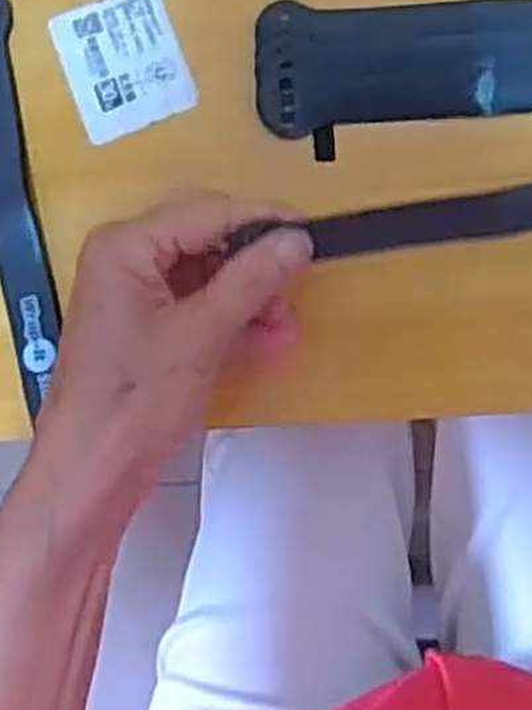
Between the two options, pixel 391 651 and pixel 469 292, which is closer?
pixel 469 292

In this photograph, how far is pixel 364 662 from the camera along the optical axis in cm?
50.0

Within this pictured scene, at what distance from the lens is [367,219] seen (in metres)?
0.34

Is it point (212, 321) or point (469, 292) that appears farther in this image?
point (469, 292)

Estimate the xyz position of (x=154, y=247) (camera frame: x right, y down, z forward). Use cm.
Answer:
(-3.6, -3.6, 32.2)

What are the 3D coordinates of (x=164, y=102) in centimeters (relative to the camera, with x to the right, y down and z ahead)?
(-4.2, -10.6, 40.0)

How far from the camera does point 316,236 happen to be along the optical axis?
336mm

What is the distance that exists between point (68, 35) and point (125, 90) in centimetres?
3.5

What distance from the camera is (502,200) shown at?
1.107 feet

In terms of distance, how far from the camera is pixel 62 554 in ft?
1.00

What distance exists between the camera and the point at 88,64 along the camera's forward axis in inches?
15.80

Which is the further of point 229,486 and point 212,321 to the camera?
point 229,486

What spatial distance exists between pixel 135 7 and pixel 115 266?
144 mm

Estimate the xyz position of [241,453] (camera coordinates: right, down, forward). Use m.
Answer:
(-0.011, 0.047, 0.504)

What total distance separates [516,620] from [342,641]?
0.09 meters

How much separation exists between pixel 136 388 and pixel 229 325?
40mm

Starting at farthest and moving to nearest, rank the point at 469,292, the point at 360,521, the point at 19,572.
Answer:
the point at 360,521 > the point at 469,292 > the point at 19,572

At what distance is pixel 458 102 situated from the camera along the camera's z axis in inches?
15.36

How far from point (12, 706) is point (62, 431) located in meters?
0.08

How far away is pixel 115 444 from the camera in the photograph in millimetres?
302

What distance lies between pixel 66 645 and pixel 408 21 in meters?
0.27

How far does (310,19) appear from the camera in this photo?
389 mm

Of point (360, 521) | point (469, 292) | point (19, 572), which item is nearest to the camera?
point (19, 572)
